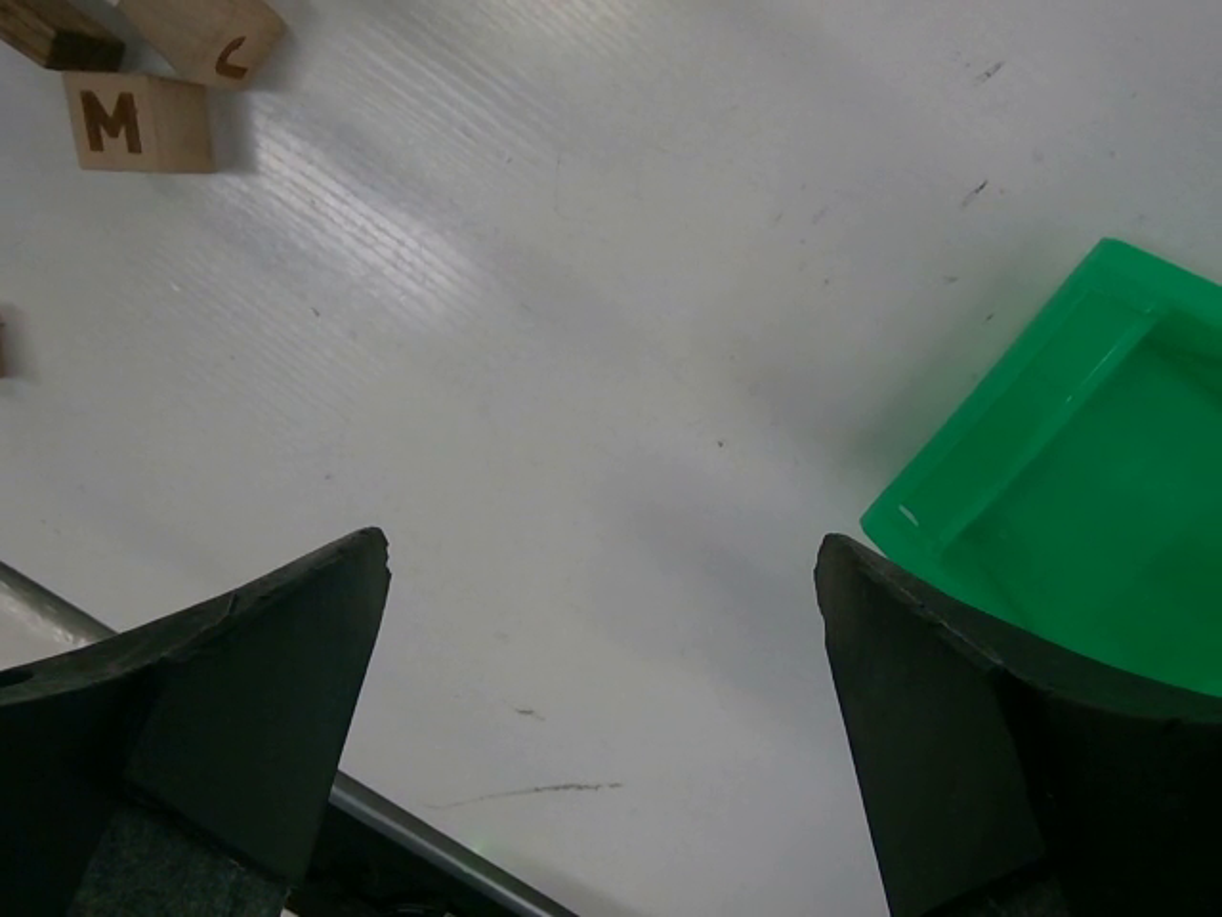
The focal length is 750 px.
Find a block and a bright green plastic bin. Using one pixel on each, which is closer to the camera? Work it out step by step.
Block: pixel (138, 123), depth ~ 24.1 cm
Bright green plastic bin: pixel (1058, 507), depth ~ 28.3 cm
Comparison: 24.1 < 28.3
Closer to the camera: block
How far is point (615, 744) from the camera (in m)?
0.34
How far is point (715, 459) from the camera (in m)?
0.29
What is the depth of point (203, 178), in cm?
27.5
